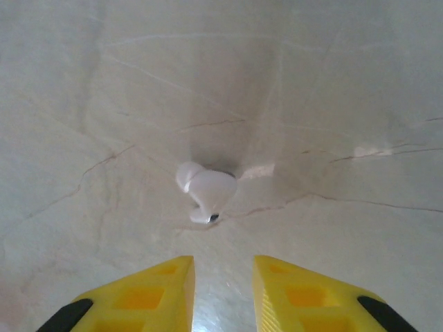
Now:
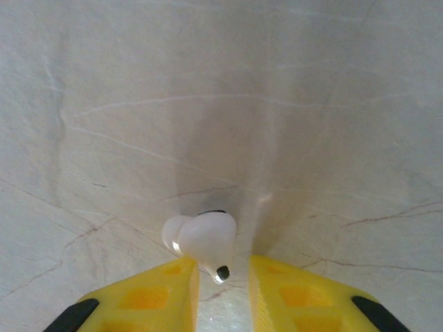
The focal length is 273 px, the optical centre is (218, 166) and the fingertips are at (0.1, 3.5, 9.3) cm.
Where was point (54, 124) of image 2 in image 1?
[89, 52]
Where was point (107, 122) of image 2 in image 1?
[138, 53]
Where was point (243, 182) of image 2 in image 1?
[251, 117]
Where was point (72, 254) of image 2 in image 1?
[90, 180]
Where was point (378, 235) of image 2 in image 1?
[358, 172]
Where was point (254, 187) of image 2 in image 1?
[259, 121]
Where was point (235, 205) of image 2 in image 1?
[241, 138]
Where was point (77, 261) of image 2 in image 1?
[94, 188]
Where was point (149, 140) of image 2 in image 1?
[173, 73]
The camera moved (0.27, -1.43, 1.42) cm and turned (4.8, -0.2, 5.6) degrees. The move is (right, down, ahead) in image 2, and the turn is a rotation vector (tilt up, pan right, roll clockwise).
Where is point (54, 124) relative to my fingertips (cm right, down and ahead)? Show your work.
Same point in image 1: (89, 52)
Lens distortion: small
Corrected for the turn = (89, 52) rotated by (-4.8, 0.2, -5.6) degrees = (85, 91)
Parallax in y = 91 - 124 = -33 px
Pixels from centre = 91 - 166 = -75 px
Depth = (focal length * move down - pixels from centre * move ahead) / parallax = (273 * (-1.43) - (-75) * 1.42) / (-33) = (-390.39 - (-106.5)) / (-33) = -283.89 / (-33) = 8.6 cm
Right of the camera = (x - centre x) * depth / focal length = (54 - 218) * 8.6 / 273 = -5.2 cm
Down from the camera = (y - centre y) * depth / focal length = (124 - 166) * 8.6 / 273 = -1.3 cm
Offset = (right, down, depth) - fingertips = (-5.2, -1.3, 8.6) - (0.1, 3.5, 9.3) = (-5.3, -4.8, -0.7) cm
Would closing now pinch that exact spot? no
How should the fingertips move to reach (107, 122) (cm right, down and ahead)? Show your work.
Same point in image 1: (138, 53)
Lens distortion: small
Corrected for the turn = (138, 53) rotated by (-4.8, 0.2, -5.6) degrees = (132, 87)
Parallax in y = 87 - 122 = -35 px
Pixels from centre = 87 - 166 = -79 px
Depth = (focal length * move down - pixels from centre * move ahead) / parallax = (273 * (-1.43) - (-79) * 1.42) / (-35) = (-390.39 - (-112.18)) / (-35) = -278.21 / (-35) = 7.9 cm
Right of the camera = (x - centre x) * depth / focal length = (107 - 218) * 7.9 / 273 = -3.2 cm
Down from the camera = (y - centre y) * depth / focal length = (122 - 166) * 7.9 / 273 = -1.3 cm
Offset = (right, down, depth) - fingertips = (-3.2, -1.3, 7.9) - (0.1, 3.5, 9.3) = (-3.3, -4.8, -1.4) cm
Would closing now pinch that exact spot? no
